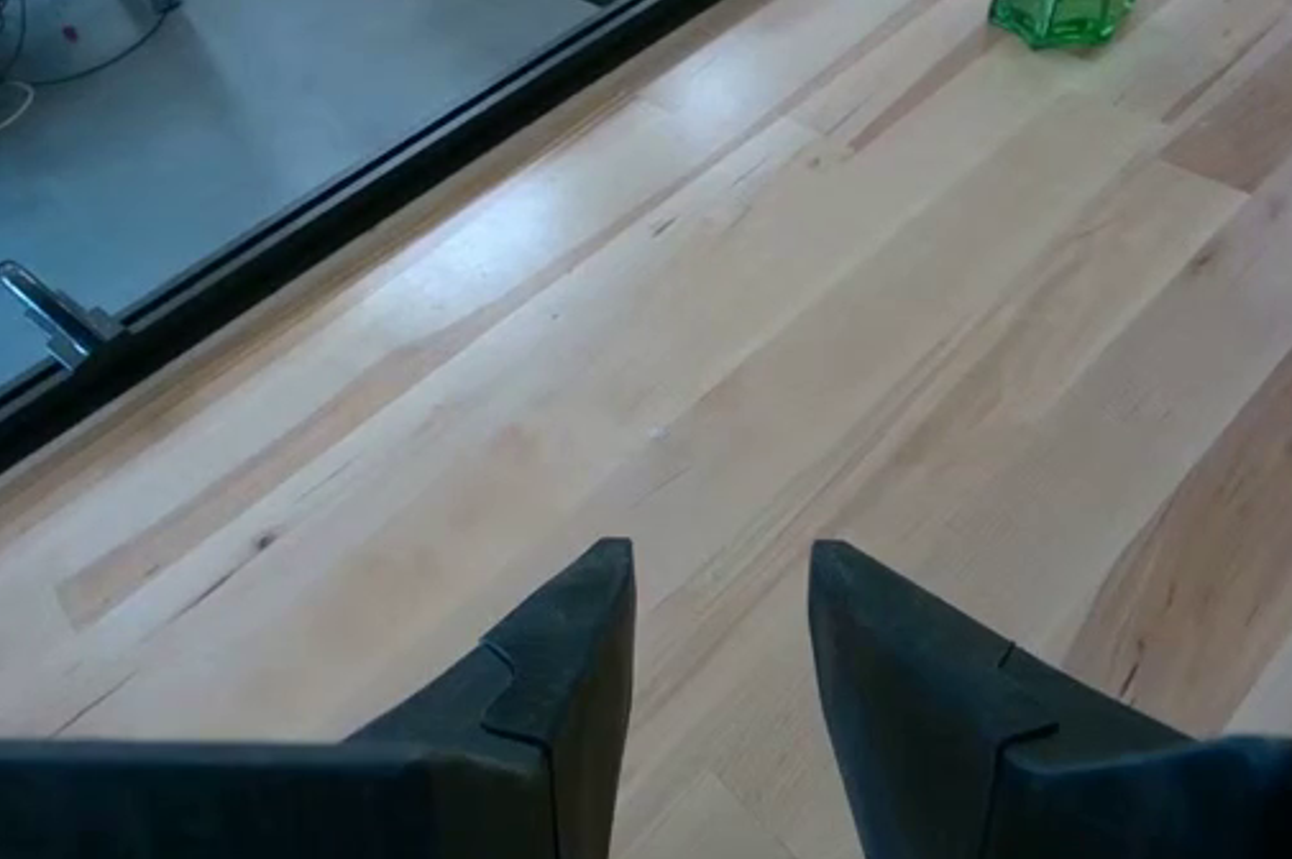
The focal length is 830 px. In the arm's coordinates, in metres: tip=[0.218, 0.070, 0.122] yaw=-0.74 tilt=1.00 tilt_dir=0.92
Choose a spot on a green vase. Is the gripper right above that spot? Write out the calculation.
Green vase: pixel (1063, 8)
Where the gripper would land: (770, 827)
Error right in the image ≈ 0.166 m
Error up in the image ≈ 0.337 m
Image right, in the arm's axes = (cos(yaw), sin(yaw)) = (cos(-0.74), sin(-0.74)) = (0.738, -0.674)
Image up, in the arm's axes = (-sin(yaw), cos(yaw)) = (0.674, 0.738)
Move = error right × image right + error up × image up = 0.166 × (0.738, -0.674) + 0.337 × (0.674, 0.738) = (0.350, 0.137) m
New position = tip + move = (0.218, 0.070) + (0.350, 0.137) = (0.568, 0.207) m
Distance to move = √(0.350² + 0.137²) = 0.376 m
Lined up (within 0.02 m)? 0.376 ≥ 0.02, so no
